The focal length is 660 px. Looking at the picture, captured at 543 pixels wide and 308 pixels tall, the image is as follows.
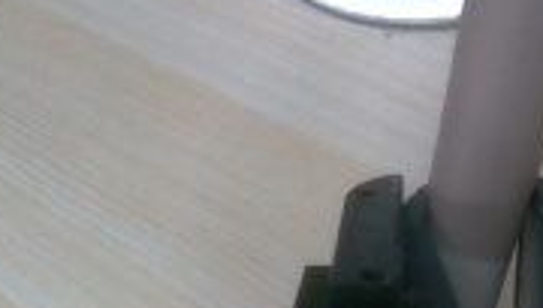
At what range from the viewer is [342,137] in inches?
6.52

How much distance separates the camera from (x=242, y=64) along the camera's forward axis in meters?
0.186

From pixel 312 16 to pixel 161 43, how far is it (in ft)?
0.162

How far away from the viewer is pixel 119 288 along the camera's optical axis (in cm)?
19.2

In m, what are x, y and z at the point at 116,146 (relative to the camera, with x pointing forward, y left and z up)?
(0.203, 0.044, 0.002)

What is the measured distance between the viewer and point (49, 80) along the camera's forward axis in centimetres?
22.3

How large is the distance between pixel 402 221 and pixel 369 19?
0.088 metres

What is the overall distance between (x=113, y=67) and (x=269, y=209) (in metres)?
0.072

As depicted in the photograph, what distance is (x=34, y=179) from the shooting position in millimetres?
217

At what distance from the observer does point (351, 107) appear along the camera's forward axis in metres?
0.166

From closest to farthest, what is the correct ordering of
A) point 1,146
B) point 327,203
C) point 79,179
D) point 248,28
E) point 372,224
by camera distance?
point 372,224 < point 327,203 < point 248,28 < point 79,179 < point 1,146

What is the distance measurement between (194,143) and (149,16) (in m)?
0.044

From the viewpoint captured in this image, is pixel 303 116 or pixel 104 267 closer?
pixel 303 116

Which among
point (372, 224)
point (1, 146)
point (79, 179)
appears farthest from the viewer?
point (1, 146)

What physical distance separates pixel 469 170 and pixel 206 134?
113 millimetres

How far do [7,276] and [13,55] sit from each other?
0.234 feet

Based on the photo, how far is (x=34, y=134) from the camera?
0.221m

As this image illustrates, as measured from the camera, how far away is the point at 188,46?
0.197 m

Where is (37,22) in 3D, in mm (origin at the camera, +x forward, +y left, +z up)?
(231, 73, 42)

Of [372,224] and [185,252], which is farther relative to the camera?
[185,252]

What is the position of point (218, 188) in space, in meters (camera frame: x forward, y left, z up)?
(0.182, 0.013, -0.009)

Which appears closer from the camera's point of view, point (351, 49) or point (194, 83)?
point (351, 49)

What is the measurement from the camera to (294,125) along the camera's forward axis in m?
0.174
